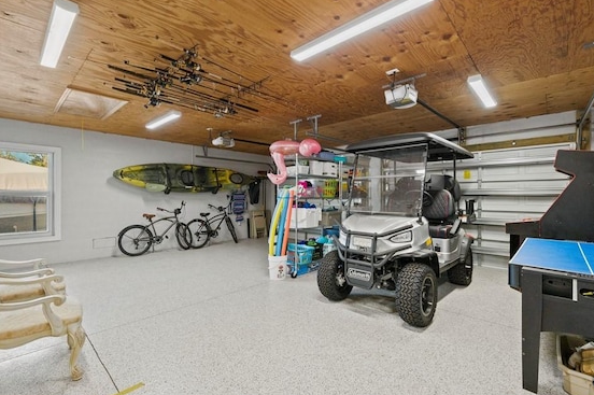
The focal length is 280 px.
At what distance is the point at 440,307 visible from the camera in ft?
10.7

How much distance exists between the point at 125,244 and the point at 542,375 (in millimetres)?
7001

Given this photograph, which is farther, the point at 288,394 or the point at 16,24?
the point at 16,24

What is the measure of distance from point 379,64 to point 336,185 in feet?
9.06

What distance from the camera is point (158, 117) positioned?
4.83 m

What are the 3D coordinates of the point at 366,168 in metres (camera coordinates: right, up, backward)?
(0.90, 0.38, -3.66)

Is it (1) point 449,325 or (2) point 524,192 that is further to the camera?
(2) point 524,192

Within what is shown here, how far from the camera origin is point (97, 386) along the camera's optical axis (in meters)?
1.84

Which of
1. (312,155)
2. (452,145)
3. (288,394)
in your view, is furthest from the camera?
(312,155)

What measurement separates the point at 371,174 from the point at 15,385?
3684mm

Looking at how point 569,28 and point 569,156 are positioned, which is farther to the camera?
point 569,156

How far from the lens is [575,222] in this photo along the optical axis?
2890 mm

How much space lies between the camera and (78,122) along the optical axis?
513cm

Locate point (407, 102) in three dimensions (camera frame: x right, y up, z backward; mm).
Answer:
(1239, 1067, -3184)

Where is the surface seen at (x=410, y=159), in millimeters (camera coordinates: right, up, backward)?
(1367, 456, -3416)

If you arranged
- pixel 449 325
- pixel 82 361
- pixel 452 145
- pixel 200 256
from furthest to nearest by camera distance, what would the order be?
pixel 200 256, pixel 452 145, pixel 449 325, pixel 82 361

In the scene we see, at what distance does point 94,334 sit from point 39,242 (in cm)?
396

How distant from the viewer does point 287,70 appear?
302 cm

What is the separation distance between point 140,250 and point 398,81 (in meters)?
6.24

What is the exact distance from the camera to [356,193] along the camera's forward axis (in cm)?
367

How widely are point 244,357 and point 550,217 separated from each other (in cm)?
337

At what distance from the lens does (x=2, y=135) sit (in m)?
4.82

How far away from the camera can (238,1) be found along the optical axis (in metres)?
1.93
